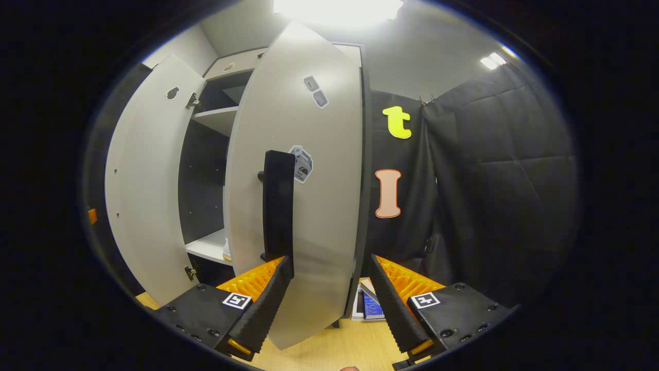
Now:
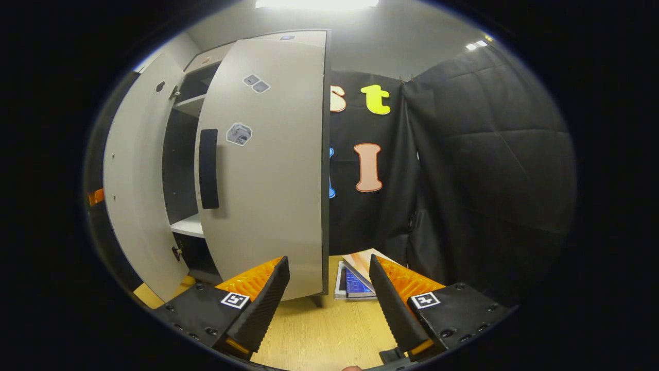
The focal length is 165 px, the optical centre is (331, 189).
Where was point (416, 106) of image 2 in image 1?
[437, 130]
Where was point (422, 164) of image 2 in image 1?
[441, 190]
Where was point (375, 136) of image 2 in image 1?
[395, 161]
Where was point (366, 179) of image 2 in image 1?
[385, 205]
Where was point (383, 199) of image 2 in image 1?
[400, 225]
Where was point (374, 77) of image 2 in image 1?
[395, 97]
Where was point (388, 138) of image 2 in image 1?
[409, 163]
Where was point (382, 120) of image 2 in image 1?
[403, 145]
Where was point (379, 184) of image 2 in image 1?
[397, 210]
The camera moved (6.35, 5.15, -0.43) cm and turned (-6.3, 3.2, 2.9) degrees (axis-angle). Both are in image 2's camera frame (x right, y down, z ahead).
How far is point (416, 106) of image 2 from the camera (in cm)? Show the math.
Same point in image 1: (437, 130)
Lens distortion: too large to triangulate
Depth by eye: about 84.7 cm
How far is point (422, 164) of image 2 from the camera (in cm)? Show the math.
Same point in image 1: (441, 190)
Lens distortion: too large to triangulate
Depth by eye: about 89.3 cm
